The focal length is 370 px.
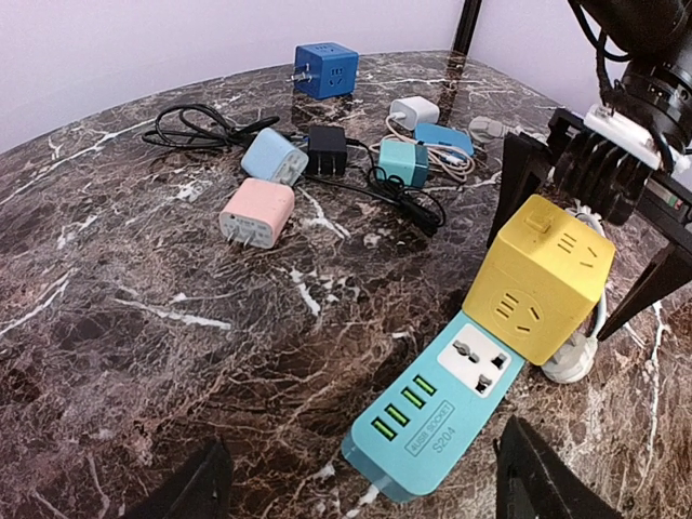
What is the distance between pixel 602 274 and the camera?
150mm

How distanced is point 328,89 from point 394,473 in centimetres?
42.4

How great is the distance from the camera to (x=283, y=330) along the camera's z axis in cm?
21.9

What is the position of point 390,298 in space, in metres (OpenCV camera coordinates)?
(0.035, 0.025, 0.243)

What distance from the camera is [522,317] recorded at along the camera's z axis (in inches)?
6.78

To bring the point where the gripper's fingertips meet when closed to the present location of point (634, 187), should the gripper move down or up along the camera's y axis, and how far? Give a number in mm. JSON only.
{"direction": "up", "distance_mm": 80}

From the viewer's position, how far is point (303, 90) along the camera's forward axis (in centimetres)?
45.1

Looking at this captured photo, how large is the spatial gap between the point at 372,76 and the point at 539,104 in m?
0.323

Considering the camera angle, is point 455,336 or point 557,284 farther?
point 455,336

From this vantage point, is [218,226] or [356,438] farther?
[218,226]

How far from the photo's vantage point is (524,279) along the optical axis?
6.36 inches

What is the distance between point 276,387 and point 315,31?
584 mm

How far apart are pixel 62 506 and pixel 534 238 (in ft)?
0.914

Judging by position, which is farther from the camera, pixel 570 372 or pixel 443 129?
pixel 443 129

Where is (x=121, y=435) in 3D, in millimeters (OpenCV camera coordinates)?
(-115, 93, 161)

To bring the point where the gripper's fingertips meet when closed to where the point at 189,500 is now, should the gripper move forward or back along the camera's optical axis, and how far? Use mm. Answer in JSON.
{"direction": "back", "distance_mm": 30}

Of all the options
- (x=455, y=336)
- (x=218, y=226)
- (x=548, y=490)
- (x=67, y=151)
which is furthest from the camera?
(x=67, y=151)

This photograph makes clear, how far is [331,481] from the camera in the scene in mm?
162

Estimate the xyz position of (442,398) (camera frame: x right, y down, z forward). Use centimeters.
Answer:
(5.1, 6.7, 16.7)

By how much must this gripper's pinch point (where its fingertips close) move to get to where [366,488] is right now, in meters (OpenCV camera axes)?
(0.012, 0.059, 0.069)

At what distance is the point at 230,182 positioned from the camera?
30.9 cm

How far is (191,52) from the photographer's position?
450 millimetres

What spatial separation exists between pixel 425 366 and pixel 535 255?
77mm

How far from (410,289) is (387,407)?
10.4 cm

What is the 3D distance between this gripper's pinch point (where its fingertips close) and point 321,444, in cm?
9.3

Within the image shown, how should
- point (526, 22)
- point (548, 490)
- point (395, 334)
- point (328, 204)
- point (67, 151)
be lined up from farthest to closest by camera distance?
point (526, 22) > point (67, 151) > point (328, 204) > point (395, 334) > point (548, 490)

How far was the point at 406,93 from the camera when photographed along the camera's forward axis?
49.2 cm
